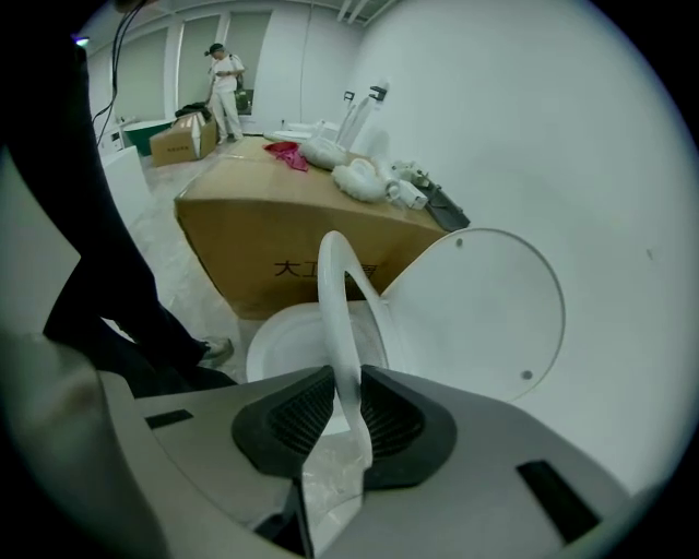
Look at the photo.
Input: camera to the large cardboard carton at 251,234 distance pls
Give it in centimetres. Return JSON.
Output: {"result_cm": 39.3}
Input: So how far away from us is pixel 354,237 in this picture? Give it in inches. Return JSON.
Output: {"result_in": 18.8}
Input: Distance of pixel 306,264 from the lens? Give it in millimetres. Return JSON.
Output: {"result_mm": 532}
